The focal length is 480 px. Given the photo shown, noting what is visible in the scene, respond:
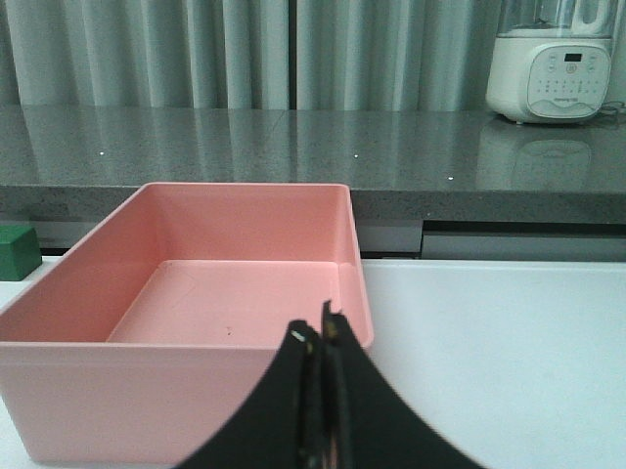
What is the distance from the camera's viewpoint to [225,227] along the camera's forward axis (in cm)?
58.4

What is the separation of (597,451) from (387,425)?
0.36 meters

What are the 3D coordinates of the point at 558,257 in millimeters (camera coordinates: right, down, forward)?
(320, 44, 626)

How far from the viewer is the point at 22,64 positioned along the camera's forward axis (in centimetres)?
113.4

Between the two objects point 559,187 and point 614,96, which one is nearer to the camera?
point 559,187

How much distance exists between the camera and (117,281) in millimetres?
480

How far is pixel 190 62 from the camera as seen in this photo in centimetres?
116.4

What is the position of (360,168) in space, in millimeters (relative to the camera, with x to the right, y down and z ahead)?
(71, -77, 675)

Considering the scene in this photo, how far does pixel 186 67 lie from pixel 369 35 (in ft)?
1.47

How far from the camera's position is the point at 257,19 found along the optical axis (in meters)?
1.13

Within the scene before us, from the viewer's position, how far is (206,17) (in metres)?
1.11

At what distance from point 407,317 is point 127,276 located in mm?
294

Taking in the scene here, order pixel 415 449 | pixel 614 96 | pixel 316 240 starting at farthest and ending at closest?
1. pixel 614 96
2. pixel 316 240
3. pixel 415 449

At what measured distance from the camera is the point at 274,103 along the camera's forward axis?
116.9 centimetres

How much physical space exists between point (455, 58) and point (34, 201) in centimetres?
93.5

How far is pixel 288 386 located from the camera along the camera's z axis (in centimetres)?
8.2

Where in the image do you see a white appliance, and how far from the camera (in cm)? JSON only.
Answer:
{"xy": [555, 61], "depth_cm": 89.6}

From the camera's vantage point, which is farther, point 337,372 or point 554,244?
point 554,244
